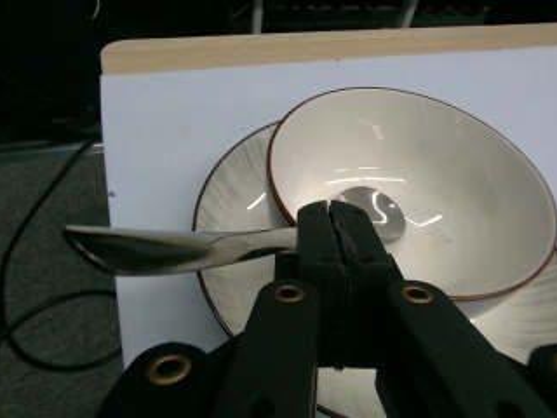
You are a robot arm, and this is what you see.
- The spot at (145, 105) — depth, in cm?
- The spot at (145, 105) sits about 27.4 centimetres away.
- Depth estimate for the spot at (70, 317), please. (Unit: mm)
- Close to 836 millimetres.
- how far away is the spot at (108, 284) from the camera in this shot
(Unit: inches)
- The spot at (108, 284) sits about 35.1 inches away.
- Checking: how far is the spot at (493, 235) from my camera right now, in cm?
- It's roughly 16.4 centimetres from the lens.
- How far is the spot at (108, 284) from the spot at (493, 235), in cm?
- approx 89.1 centimetres
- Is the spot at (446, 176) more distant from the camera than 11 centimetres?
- Yes
